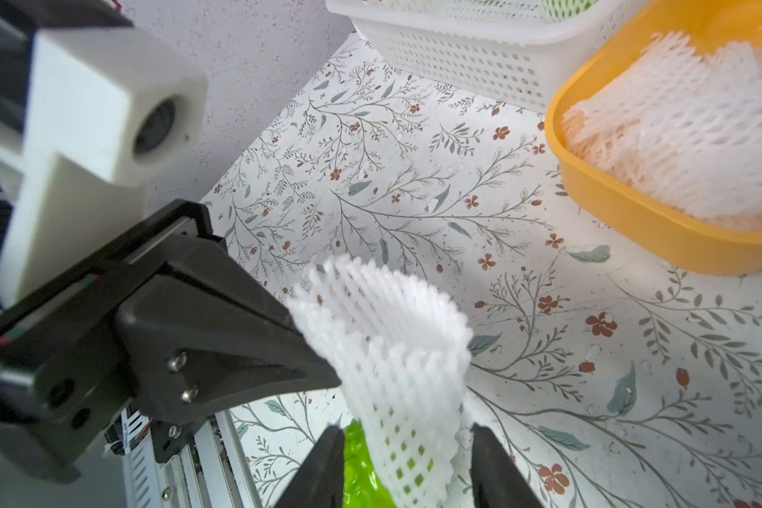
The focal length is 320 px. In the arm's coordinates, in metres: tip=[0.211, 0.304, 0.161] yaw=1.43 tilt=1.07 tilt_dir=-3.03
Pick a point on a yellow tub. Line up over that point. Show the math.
Yellow tub: pixel (721, 14)
Spot straight below the gripper: (502, 463)
Offset right in the picture ≈ 0.226 m
Offset up in the picture ≈ 0.293 m
Picture right, in the arm's axes = (cos(yaw), sin(yaw)) = (cos(1.43), sin(1.43)) = (0.140, 0.990)
Picture up, in the arm's axes = (-sin(yaw), cos(yaw)) = (-0.990, 0.140)
Move = offset right × picture right + offset up × picture up = 0.226 × (0.140, 0.990) + 0.293 × (-0.990, 0.140) = (-0.258, 0.265) m
Target = tip + move = (0.211, 0.304) + (-0.258, 0.265) = (-0.047, 0.569) m
Length of the move = √((-0.258)² + 0.265²) = 0.370 m
Lined up before the move (within 0.02 m)? 0.370 ≥ 0.02, so no
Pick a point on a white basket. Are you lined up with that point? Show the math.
White basket: pixel (532, 60)
Spot straight below the gripper: (502, 463)
Offset right in the picture ≈ 0.077 m
Offset up in the picture ≈ 0.248 m
Picture right, in the arm's axes = (cos(yaw), sin(yaw)) = (cos(1.43), sin(1.43)) = (0.140, 0.990)
Picture up, in the arm's axes = (-sin(yaw), cos(yaw)) = (-0.990, 0.140)
Move = offset right × picture right + offset up × picture up = 0.077 × (0.140, 0.990) + 0.248 × (-0.990, 0.140) = (-0.235, 0.111) m
Target = tip + move = (0.211, 0.304) + (-0.235, 0.111) = (-0.024, 0.415) m
Length of the move = √((-0.235)² + 0.111²) = 0.260 m
Lined up (within 0.02 m)? 0.260 ≥ 0.02, so no
